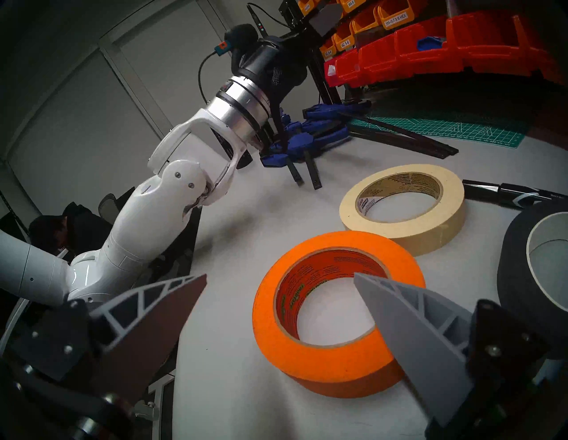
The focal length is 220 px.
1. Any idea how far the orange tape roll at (310, 350) is from the grey table at (234, 246)?
a: 234 millimetres b: 129 millimetres
a
2. How far is point (249, 302) from me, looking through this camera?
a: 148 millimetres b: 100 millimetres c: 323 millimetres d: 219 millimetres
d
3. Please tell me the depth of the orange tape roll at (310, 350) as seen from the camera.
a: 413 millimetres b: 114 millimetres c: 217 millimetres d: 60 millimetres
b
4. how far away is the grey table at (234, 246) from the camera in this shot
a: 576 millimetres b: 187 millimetres c: 328 millimetres d: 107 millimetres
c
5. In the actual world, point (249, 302) is how far from the cream masking tape roll at (430, 227)?
a: 177 millimetres b: 108 millimetres c: 291 millimetres
a
